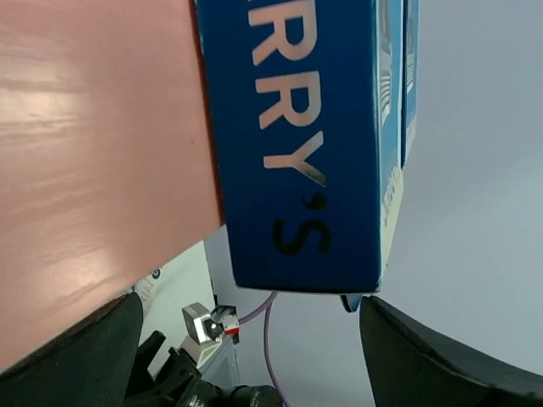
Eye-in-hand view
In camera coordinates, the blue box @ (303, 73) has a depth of 7.6 cm.
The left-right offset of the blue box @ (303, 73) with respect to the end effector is 1.2 cm right.
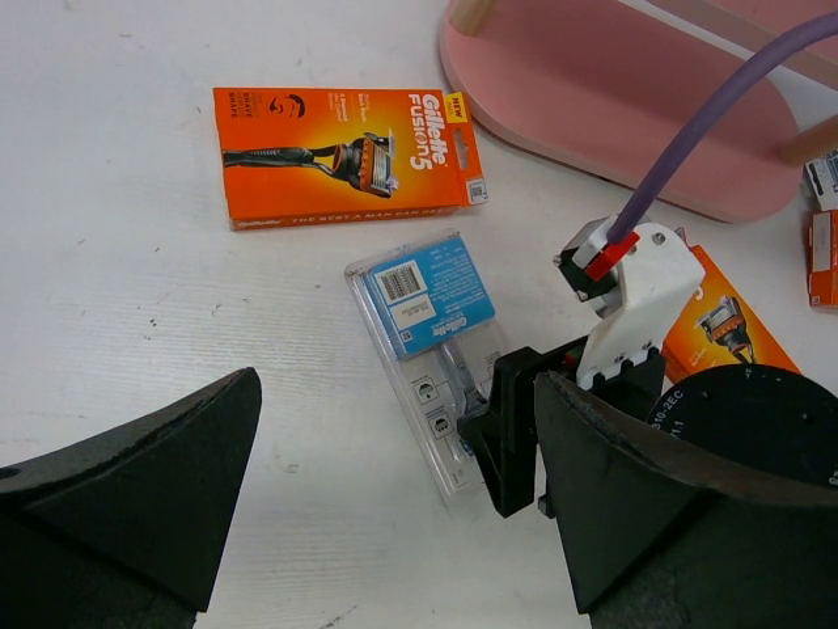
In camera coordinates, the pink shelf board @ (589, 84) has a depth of 45.4 cm.
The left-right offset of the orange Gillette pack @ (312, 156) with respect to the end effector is 7.3 cm left.
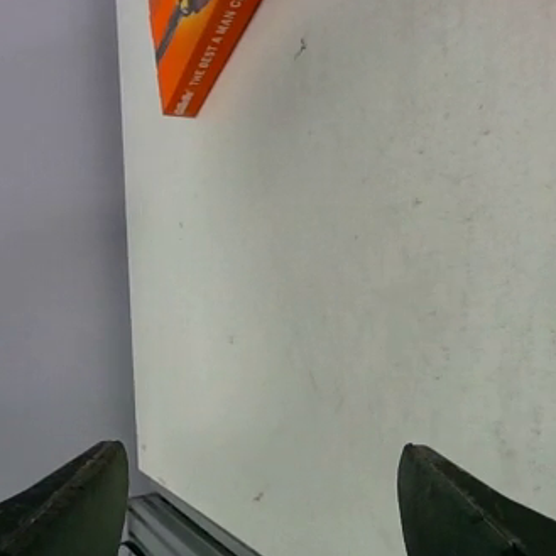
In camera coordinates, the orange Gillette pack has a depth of 39.0 cm.
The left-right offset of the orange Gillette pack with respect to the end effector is 3.2 cm left.
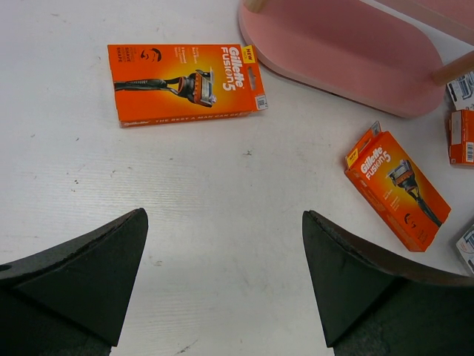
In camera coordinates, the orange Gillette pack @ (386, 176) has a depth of 44.7 cm.
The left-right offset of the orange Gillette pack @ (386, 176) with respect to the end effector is 23.4 cm right.
